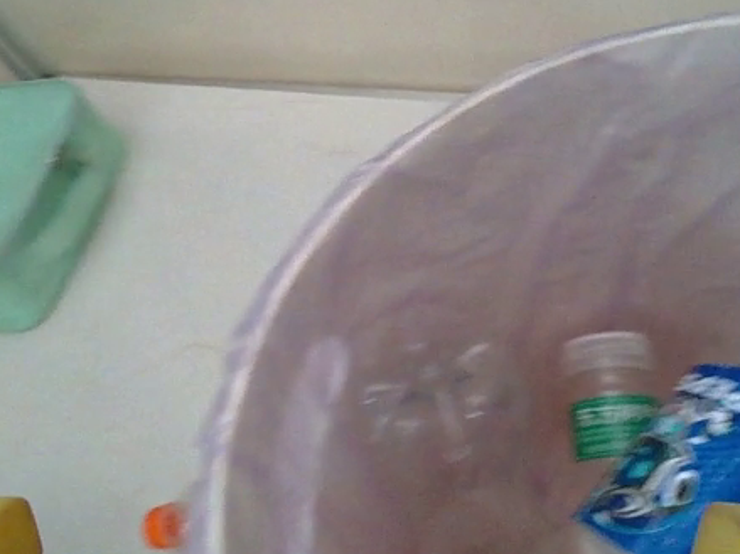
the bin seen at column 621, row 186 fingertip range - 20.5 cm
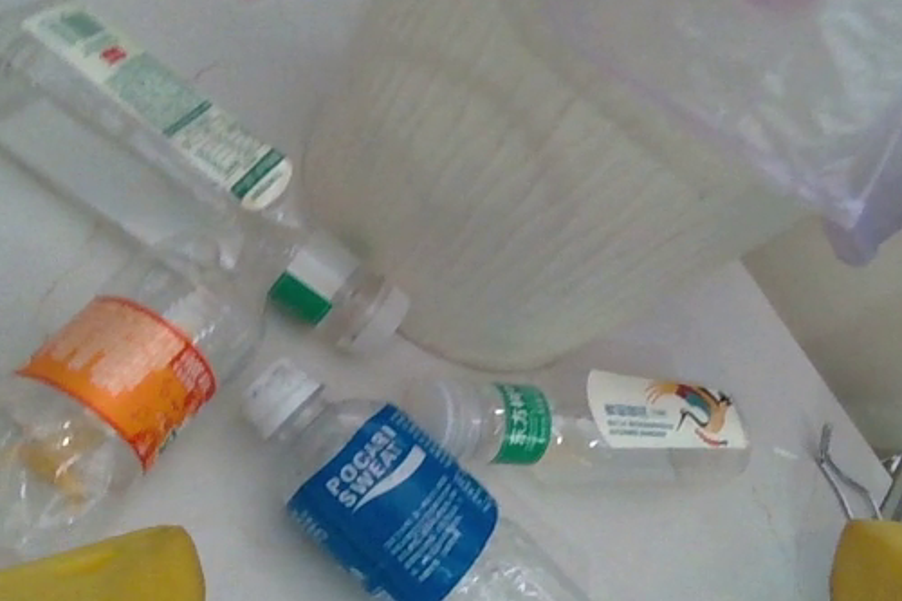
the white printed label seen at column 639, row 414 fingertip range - 28.8 cm
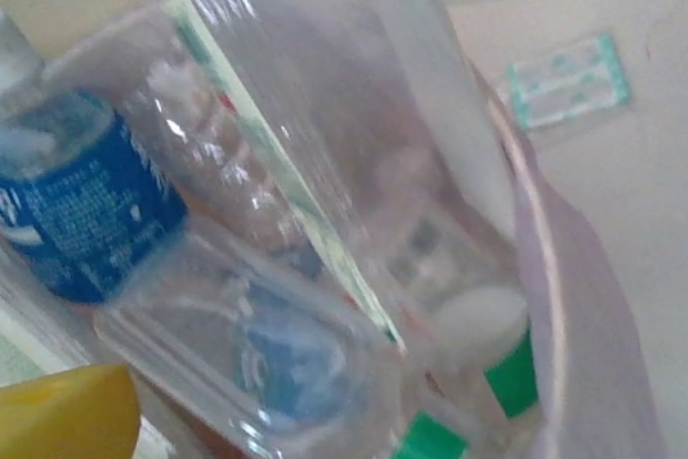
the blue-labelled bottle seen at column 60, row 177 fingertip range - 17.8 cm
